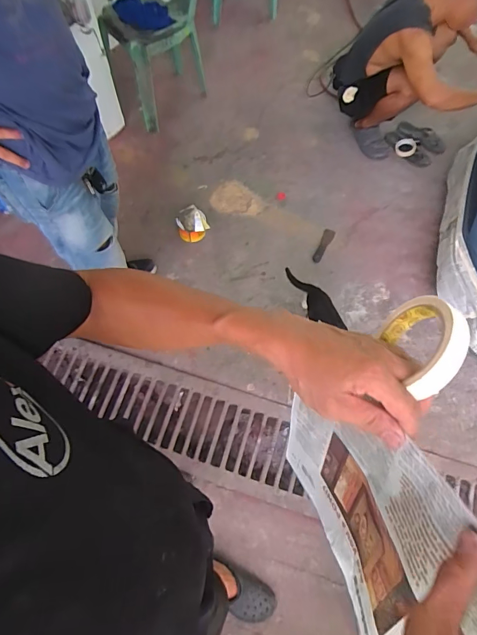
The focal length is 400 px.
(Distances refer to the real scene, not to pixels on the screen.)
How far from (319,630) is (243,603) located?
0.801ft

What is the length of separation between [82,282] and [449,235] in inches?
66.24

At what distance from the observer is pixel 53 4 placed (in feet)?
2.756

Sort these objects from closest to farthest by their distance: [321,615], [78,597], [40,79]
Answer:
1. [78,597]
2. [40,79]
3. [321,615]

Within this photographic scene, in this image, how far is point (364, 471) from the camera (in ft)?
1.375

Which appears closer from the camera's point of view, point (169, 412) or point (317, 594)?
point (317, 594)

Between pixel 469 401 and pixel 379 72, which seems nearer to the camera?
pixel 469 401

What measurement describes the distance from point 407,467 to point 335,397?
0.086 metres

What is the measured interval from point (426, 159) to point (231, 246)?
47.80 inches

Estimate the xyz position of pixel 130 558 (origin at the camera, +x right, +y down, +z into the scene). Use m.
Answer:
(-0.083, 0.185, 0.305)

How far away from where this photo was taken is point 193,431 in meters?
1.524

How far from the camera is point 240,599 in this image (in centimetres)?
118.4

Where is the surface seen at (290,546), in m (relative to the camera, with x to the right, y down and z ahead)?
(0.165, 0.731, 1.266)

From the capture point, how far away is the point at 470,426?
142.5 cm

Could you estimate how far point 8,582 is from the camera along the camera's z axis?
0.687 ft

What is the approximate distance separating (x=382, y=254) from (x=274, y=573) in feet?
4.207

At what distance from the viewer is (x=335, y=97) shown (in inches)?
83.19

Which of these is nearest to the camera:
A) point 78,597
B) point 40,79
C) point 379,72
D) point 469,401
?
point 78,597

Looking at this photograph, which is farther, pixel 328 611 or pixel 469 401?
pixel 469 401

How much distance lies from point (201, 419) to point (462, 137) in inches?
78.10

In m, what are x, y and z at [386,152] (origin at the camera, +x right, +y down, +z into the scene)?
(0.738, -0.827, 1.984)

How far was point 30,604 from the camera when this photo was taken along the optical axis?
0.703ft

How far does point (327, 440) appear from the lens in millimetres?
484
